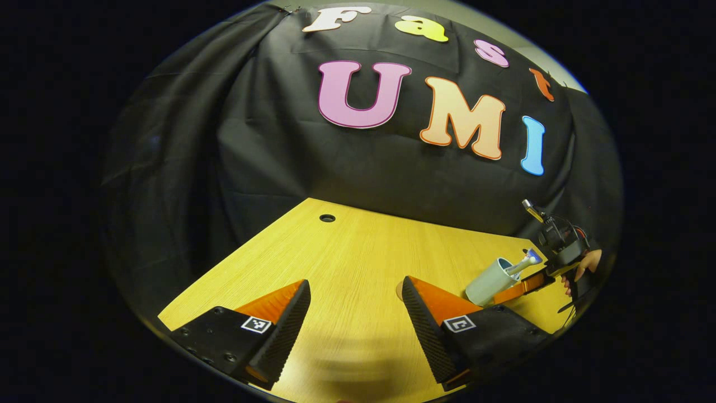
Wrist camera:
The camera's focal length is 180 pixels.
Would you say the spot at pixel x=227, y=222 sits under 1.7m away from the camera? Yes
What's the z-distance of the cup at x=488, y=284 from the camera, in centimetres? That's 25.5cm.
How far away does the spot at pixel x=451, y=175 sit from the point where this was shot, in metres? 0.597m, roughly.
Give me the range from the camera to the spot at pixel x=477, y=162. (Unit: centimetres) The spot at pixel x=477, y=162 sits about 55.3cm away.
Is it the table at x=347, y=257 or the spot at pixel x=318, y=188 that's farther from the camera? I'd go with the spot at pixel x=318, y=188.
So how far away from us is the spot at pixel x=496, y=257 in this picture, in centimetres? Its depth is about 48.0cm.
